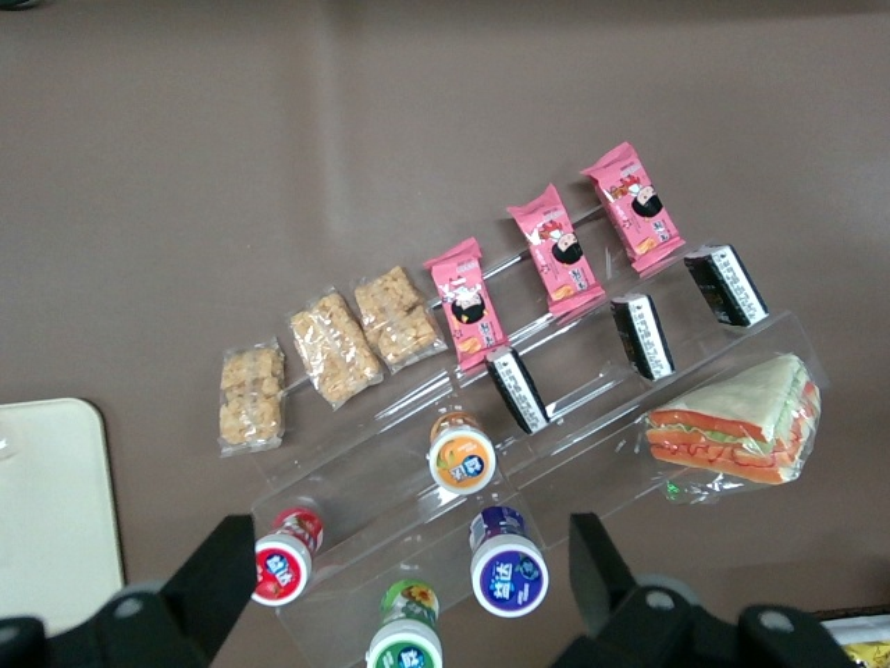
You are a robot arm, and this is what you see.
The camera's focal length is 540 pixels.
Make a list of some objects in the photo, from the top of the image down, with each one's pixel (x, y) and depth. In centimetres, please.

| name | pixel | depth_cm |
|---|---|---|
| pink snack packet | [648, 234] | 54.5 |
| pink snack packet | [568, 277] | 54.2 |
| pink snack packet | [474, 326] | 54.1 |
| wrapped sandwich | [757, 425] | 36.3 |
| white plastic tray | [60, 562] | 60.4 |

